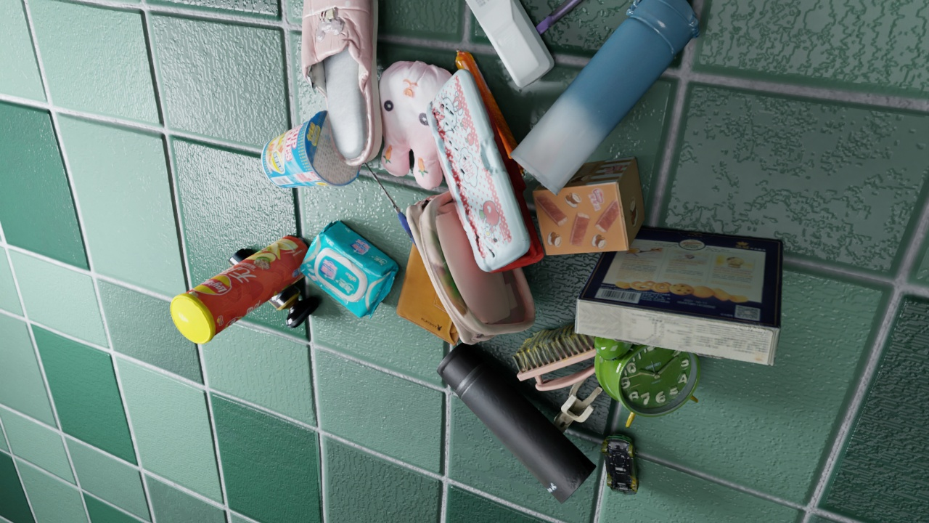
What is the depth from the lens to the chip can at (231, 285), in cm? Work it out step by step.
Opposite edges: (174, 323), (307, 249)
Physical size parallel to the image plane ≈ 21.4 cm
Apparent size = √((307 - 174)² + (323 - 249)²) = 152 px
Focal length ≈ 670 px
Depth = focal length · physical size / apparent size = 670 · 21.4 / 152 = 94.3 cm
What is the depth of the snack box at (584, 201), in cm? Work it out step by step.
Opposite edges: (534, 206), (643, 206)
Physical size parallel to the image plane ≈ 12.1 cm
Apparent size = 643 - 534 = 109 px
Depth = focal length · physical size / apparent size = 670 · 12.1 / 109 = 74.4 cm
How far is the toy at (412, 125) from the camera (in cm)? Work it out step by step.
Opposite edges: (432, 65), (422, 188)
Physical size parallel to the image plane ≈ 15.1 cm
Apparent size = √((432 - 422)² + (188 - 65)²) = 123 px
Depth = focal length · physical size / apparent size = 670 · 15.1 / 123 = 82.3 cm
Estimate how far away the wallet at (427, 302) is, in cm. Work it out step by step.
Opposite edges: (410, 250), (455, 344)
Physical size parallel to the image plane ≈ 14.4 cm
Apparent size = √((455 - 410)² + (344 - 250)²) = 104 px
Depth = focal length · physical size / apparent size = 670 · 14.4 / 104 = 92.8 cm
